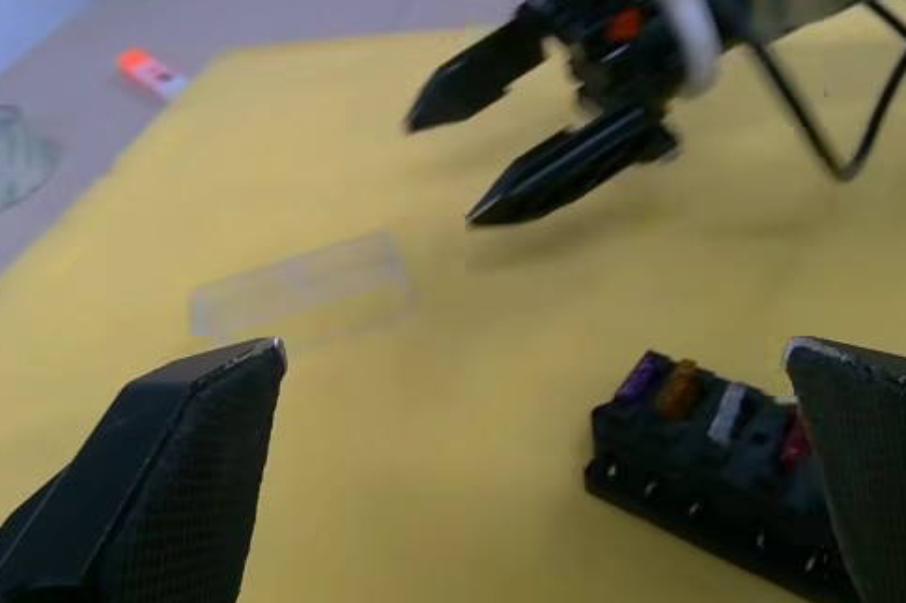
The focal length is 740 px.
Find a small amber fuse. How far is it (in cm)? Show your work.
Position in the image: (679, 398)
Opposite edges: (667, 419), (694, 365)
Size in the image = √((694 - 667)² + (419 - 365)²) = 60 px
Real size ≈ 1.8 cm
Depth = focal length · real size / size in the image = 740 · 1.8 / 60 = 22.2 cm
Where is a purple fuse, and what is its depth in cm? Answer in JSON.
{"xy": [645, 370], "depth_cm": 23.3}
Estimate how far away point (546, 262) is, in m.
0.320
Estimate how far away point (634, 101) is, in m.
0.278
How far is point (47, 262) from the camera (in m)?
0.400
